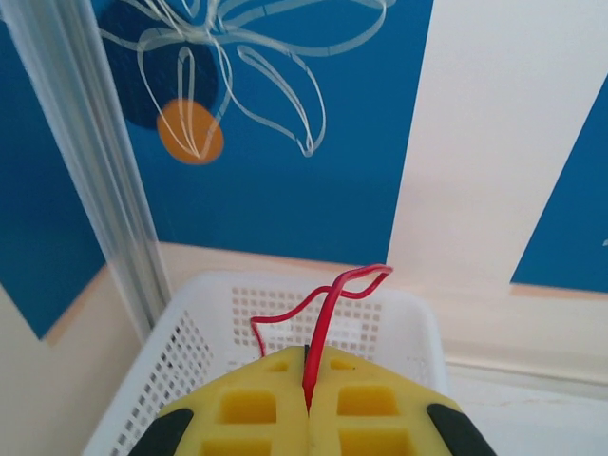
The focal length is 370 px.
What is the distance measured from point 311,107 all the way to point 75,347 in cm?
30.7

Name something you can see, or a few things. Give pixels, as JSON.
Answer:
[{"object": "red cable", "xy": [321, 323]}]

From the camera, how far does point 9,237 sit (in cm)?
26.9

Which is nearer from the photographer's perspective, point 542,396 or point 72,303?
point 72,303

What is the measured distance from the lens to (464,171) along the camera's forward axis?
308 mm

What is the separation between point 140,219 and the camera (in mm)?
387

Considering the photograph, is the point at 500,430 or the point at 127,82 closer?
the point at 127,82

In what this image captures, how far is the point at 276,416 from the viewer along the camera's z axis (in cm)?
6.3

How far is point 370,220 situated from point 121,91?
24.8 cm

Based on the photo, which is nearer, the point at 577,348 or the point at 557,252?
the point at 557,252

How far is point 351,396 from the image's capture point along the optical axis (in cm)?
7.2

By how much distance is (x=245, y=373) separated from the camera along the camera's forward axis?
7.7cm

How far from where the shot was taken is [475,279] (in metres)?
0.373

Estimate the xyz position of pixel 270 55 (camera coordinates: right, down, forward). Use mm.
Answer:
(-26, -129, 280)

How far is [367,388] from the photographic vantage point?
0.072 meters

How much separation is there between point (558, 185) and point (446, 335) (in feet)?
0.680

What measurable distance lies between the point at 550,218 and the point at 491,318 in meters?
0.134

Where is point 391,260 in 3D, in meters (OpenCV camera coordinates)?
(0.088, 0.033, 0.376)
